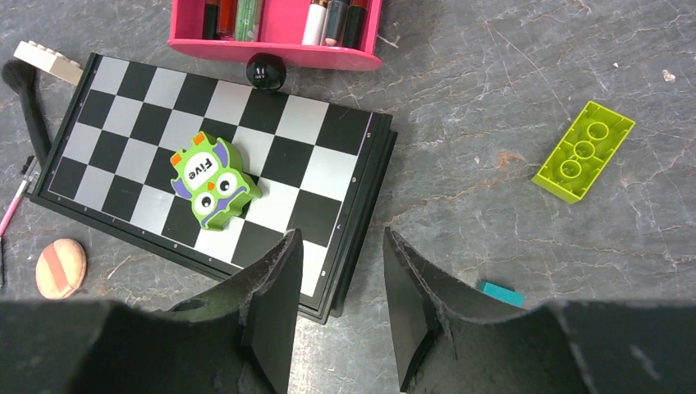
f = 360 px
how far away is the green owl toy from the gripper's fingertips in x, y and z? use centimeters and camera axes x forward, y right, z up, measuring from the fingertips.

(11.9, -10.2, 3.0)

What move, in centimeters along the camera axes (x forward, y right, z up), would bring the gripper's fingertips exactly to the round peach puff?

(19.8, -28.1, -5.1)

